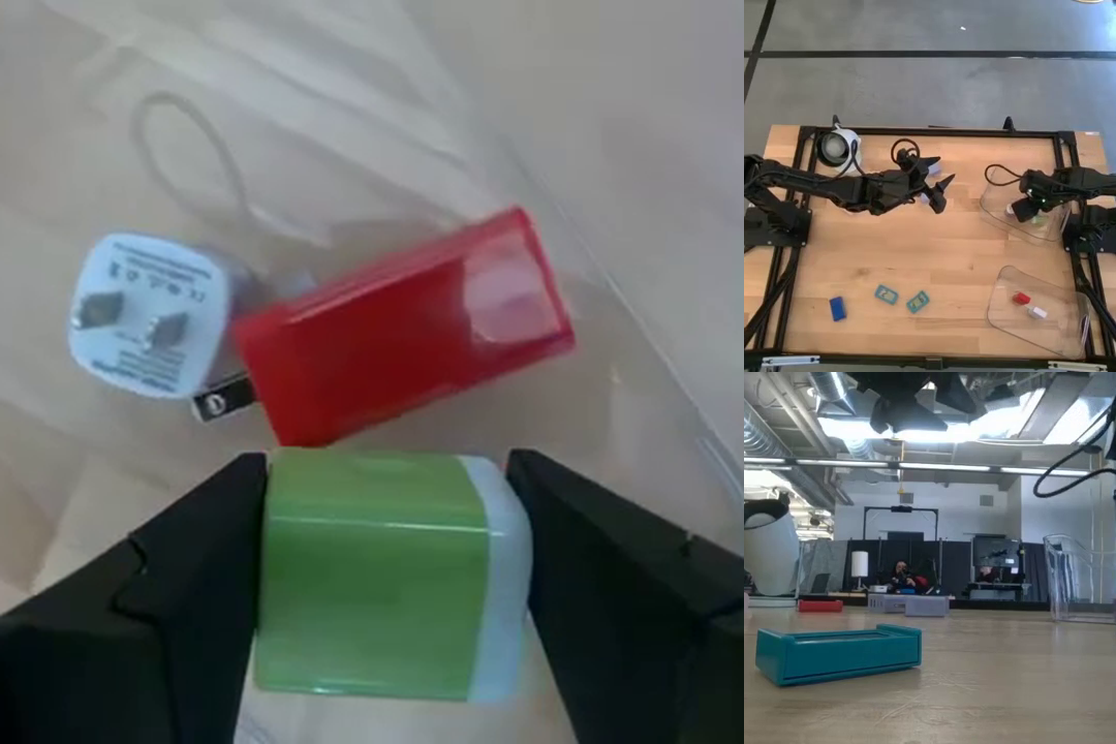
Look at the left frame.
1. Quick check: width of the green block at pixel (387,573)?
About 37 millimetres
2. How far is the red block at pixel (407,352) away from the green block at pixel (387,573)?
About 41 millimetres
